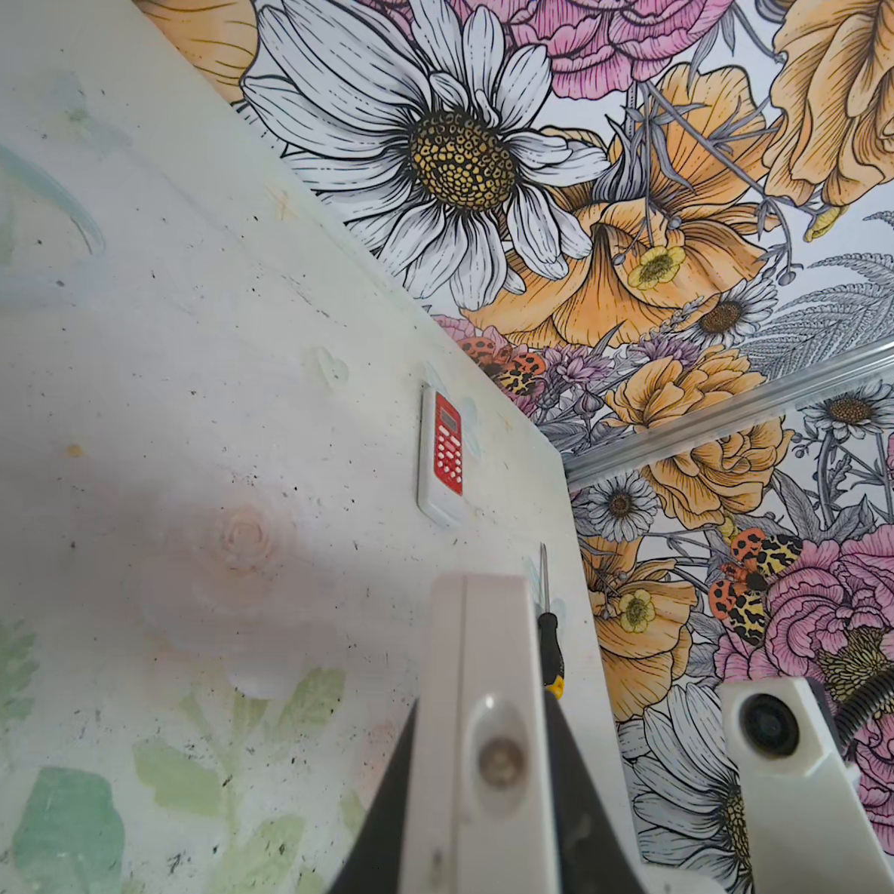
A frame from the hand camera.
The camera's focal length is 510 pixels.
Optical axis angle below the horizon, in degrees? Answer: 27
